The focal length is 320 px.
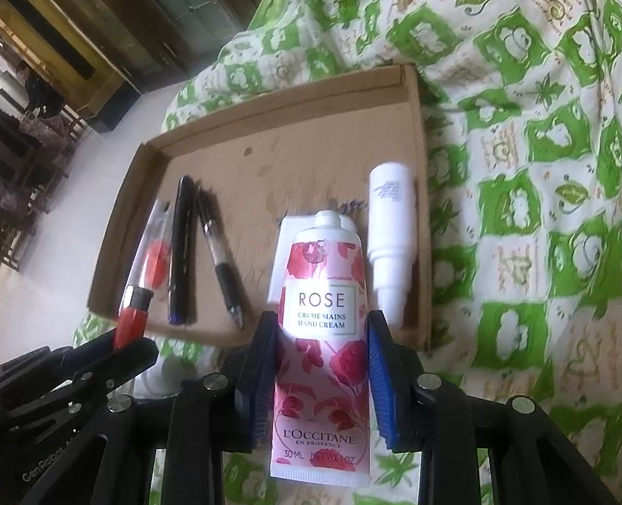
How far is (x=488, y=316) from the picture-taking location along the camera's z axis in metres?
0.15

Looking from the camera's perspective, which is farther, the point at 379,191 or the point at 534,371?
the point at 379,191

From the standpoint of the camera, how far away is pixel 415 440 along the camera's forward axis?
0.07m

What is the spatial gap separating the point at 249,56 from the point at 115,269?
25.6 centimetres

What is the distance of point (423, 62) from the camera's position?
0.613ft

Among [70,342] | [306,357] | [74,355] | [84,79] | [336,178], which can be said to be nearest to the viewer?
[306,357]

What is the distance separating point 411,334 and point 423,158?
0.10 meters

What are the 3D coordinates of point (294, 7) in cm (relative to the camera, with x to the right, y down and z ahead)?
(-1.8, -24.2, 25.3)

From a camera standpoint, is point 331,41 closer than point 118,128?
Yes

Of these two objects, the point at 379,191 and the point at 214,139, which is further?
the point at 214,139

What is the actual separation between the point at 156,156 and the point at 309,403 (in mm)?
338

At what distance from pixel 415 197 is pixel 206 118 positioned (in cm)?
22.0

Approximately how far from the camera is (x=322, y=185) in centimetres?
23.3

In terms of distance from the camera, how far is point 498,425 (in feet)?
0.20

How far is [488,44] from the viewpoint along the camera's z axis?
143 millimetres

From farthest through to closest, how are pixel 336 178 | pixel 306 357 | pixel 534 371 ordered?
pixel 336 178 > pixel 534 371 > pixel 306 357

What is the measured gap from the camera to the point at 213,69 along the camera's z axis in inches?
12.00

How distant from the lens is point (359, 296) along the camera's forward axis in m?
0.11

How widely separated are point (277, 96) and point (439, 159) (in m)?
0.15

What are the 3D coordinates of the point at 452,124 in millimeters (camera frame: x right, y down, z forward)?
(103, -92, 206)

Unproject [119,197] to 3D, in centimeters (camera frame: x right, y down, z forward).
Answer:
(-20.6, -5.7, 29.9)

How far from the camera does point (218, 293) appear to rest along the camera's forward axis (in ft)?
0.77

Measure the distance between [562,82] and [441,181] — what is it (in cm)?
10.9
